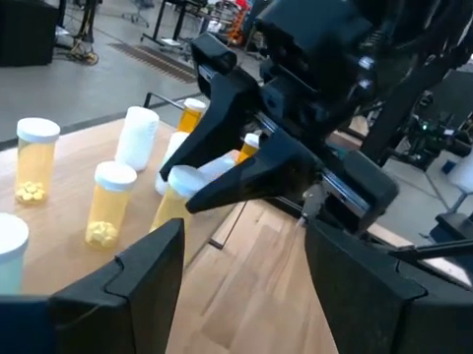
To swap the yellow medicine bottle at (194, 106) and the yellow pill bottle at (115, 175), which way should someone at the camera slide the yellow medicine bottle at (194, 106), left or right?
Left
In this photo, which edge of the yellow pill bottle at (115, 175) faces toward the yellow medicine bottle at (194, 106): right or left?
Right
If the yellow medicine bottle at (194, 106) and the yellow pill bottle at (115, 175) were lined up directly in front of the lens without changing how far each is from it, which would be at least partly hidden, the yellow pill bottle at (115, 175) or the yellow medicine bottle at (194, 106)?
The yellow medicine bottle
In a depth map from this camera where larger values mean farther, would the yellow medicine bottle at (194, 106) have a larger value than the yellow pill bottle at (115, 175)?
Yes
